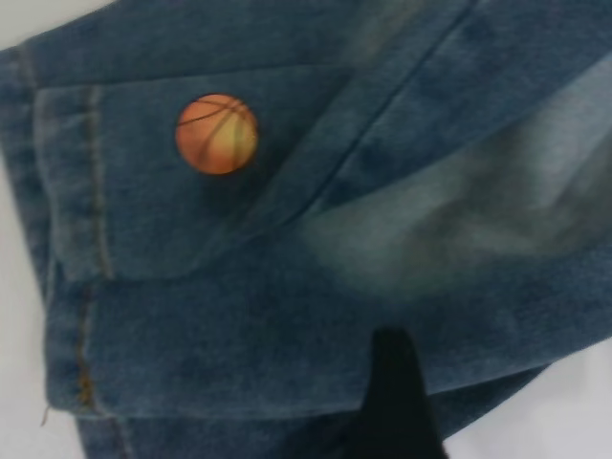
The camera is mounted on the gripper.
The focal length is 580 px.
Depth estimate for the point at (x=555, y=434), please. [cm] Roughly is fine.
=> 19 centimetres.
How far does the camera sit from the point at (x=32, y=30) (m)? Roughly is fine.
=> 0.24 metres.
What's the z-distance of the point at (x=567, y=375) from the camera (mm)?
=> 192 millimetres.
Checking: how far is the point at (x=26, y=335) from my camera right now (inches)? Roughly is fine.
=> 9 inches.
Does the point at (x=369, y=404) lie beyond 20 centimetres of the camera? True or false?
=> False.
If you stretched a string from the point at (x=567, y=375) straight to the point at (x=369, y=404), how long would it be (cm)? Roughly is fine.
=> 12 centimetres.
